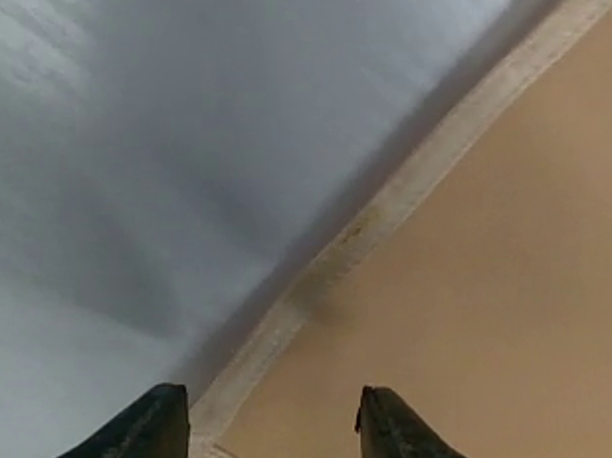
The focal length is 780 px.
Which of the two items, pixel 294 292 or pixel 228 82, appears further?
pixel 294 292

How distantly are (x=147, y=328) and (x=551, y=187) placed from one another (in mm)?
83

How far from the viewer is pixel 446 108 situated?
0.138m

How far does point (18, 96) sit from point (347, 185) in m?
0.058

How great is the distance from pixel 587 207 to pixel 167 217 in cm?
7.9

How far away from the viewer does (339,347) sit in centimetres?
16.0

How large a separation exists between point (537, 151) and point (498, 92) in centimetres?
1.4

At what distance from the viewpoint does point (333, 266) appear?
15.1 cm

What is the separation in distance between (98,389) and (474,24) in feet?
0.337

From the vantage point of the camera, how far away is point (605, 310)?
6.30 inches

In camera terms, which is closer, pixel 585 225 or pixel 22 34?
pixel 22 34

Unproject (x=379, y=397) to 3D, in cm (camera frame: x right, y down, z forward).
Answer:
(1.3, 3.1, 13.9)

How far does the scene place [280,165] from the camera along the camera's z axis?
0.141 metres

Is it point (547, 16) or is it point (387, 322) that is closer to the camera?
point (547, 16)

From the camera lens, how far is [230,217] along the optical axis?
0.145 m

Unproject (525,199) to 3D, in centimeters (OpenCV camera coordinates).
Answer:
(4.1, -0.5, 14.6)

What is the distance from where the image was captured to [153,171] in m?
0.140

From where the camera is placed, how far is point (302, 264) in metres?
0.151

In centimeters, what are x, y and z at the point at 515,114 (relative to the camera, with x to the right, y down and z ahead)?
(3.7, -2.0, 13.8)

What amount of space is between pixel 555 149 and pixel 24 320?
10.6cm

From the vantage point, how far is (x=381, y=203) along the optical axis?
0.145 m
